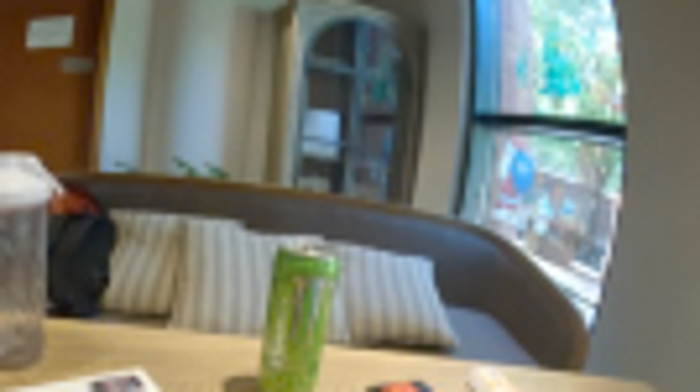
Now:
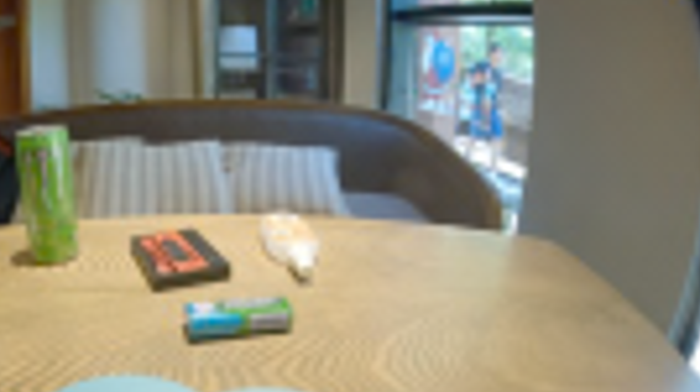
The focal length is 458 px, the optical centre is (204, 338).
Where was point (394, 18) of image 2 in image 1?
[476, 121]
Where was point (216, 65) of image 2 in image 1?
[298, 148]
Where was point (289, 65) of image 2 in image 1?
[363, 157]
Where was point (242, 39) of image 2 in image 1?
[325, 124]
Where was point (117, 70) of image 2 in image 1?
[193, 138]
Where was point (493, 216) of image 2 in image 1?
[581, 346]
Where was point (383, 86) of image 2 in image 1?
[459, 190]
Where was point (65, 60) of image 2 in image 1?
[140, 118]
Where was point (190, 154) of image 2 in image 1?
[299, 250]
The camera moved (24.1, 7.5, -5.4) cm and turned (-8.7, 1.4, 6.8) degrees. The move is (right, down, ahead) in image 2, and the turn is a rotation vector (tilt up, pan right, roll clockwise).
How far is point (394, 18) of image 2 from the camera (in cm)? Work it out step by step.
In image 1: (476, 121)
Lens distortion: too large to triangulate
Depth ≈ 174.7 cm
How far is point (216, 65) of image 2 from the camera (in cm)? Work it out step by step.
In image 1: (298, 148)
Lens distortion: too large to triangulate
Depth ≈ 218.0 cm
